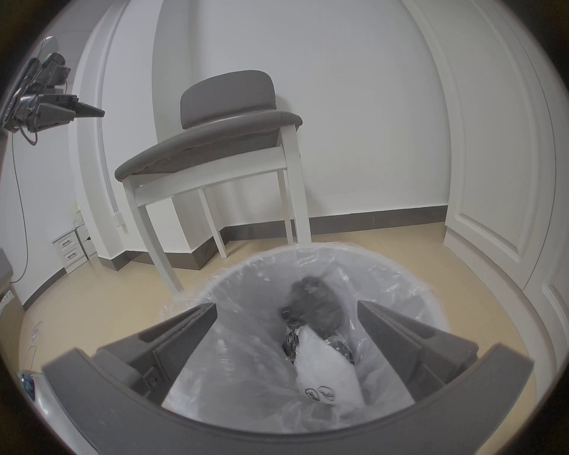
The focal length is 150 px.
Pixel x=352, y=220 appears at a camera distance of 0.720 metres.
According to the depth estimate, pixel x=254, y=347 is 0.161 metres from the camera.
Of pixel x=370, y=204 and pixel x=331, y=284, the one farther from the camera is pixel x=370, y=204.
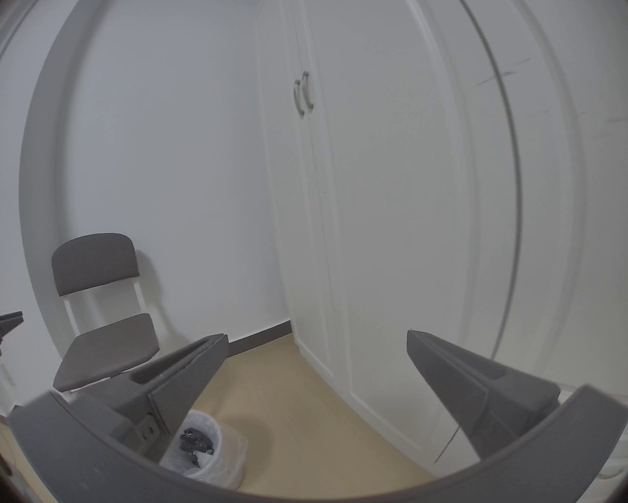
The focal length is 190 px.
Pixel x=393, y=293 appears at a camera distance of 0.346 metres.
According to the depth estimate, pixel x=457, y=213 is 0.213 metres from the camera.
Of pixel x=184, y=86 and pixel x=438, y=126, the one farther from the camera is pixel x=184, y=86.
